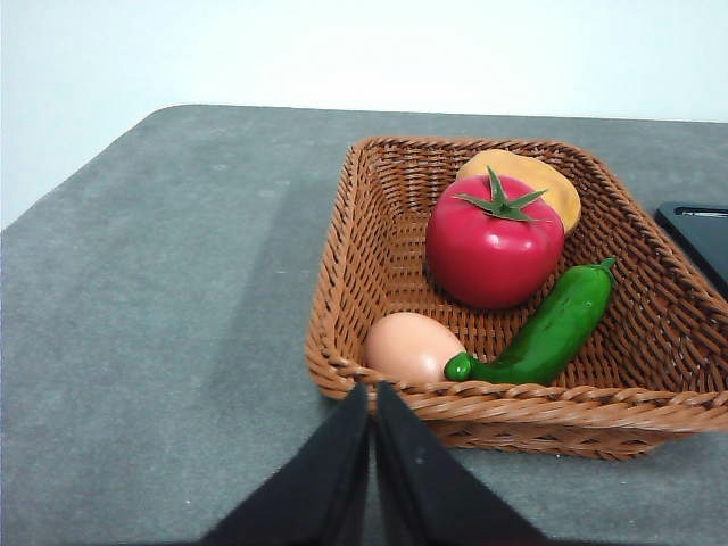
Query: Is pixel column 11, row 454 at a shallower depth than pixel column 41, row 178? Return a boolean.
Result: True
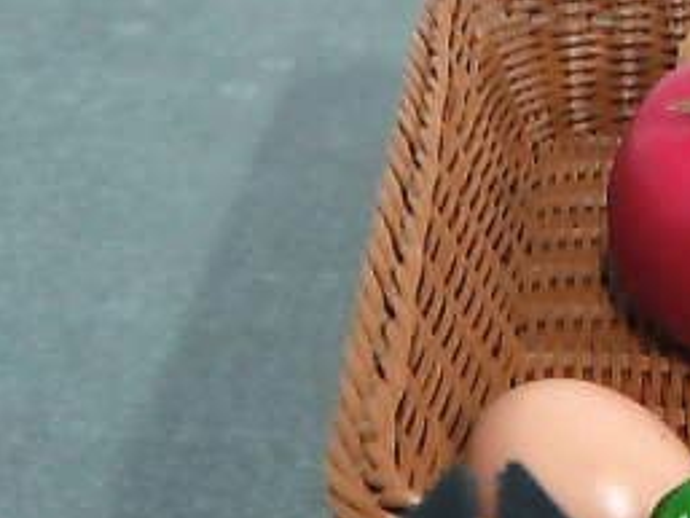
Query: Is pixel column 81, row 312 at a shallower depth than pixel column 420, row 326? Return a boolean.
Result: False
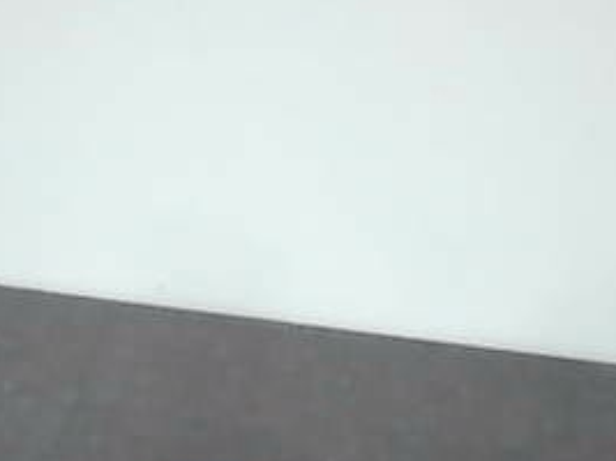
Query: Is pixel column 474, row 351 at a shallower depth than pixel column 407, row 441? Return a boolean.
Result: False
